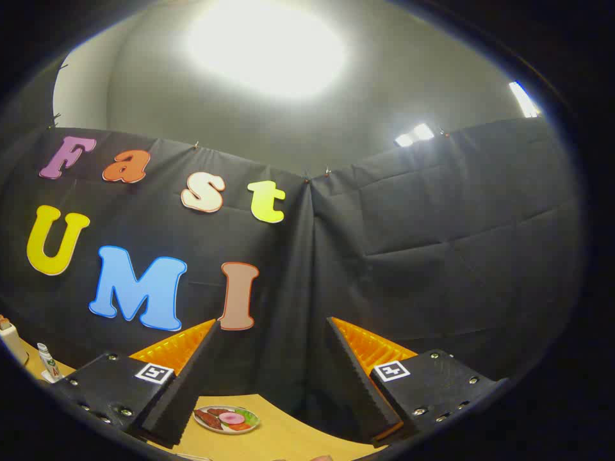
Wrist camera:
* **farther target (point x=194, y=264, point x=281, y=183):** point x=281, y=183
* **point x=291, y=228 distance from viewpoint:** 117.3 centimeters
* **point x=291, y=228 distance from point x=199, y=105:** 114.0 centimeters
* **Euclidean point x=381, y=270–point x=194, y=264:** 78.7 centimeters
